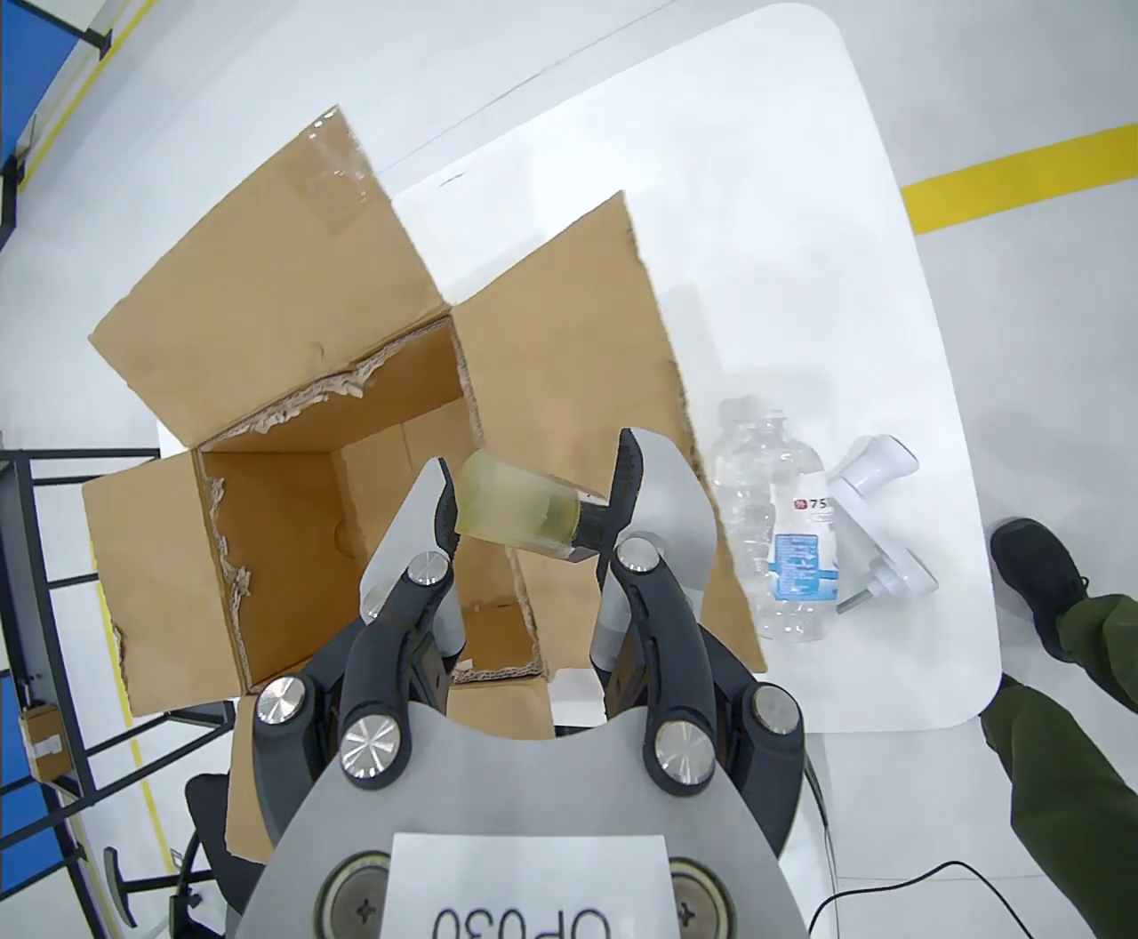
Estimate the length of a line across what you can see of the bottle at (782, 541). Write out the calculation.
Actual size ≈ 18.4 cm
Edge pixels: (750, 396), (804, 639)
Apparent size = √((804 − 750)² + (639 − 396)²) = 249 px
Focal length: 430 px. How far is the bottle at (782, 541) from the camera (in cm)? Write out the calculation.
Distance from the camera = focal length × actual size ÷ apparent size = 430 × 18.4 ÷ 249 = 31.8 cm
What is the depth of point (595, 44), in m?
1.000
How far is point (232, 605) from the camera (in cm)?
37.9
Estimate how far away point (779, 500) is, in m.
0.297
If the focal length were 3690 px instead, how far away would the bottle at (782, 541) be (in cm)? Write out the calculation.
Distance from the camera = focal length × actual size ÷ apparent size = 3690 × 18.4 ÷ 249 = 272.7 cm
